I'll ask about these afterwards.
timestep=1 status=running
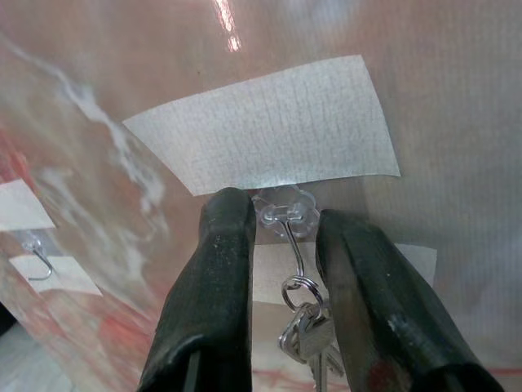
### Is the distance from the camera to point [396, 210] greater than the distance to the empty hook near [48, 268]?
No

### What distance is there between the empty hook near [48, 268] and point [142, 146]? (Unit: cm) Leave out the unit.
18.1

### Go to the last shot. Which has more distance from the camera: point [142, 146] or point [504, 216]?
point [142, 146]

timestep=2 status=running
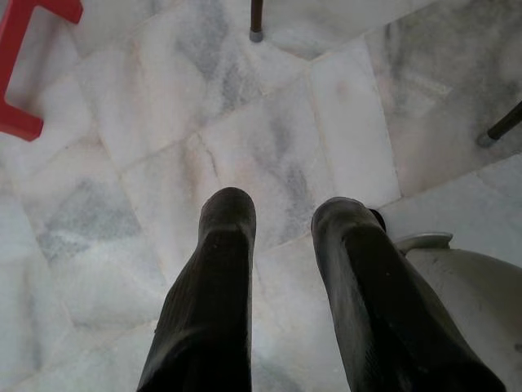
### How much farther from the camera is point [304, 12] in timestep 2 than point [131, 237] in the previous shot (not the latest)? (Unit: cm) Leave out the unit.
46.2

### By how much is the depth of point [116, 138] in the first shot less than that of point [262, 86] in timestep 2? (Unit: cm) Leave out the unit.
51.1

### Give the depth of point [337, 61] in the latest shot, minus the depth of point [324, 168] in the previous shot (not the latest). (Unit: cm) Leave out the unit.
52.3

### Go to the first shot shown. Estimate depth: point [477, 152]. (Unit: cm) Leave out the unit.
7.8

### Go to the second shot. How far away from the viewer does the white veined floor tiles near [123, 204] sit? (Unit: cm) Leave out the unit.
69.8

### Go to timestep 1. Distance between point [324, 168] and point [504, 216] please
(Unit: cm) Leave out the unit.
4.7

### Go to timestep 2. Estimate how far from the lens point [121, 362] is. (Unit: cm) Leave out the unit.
69.6

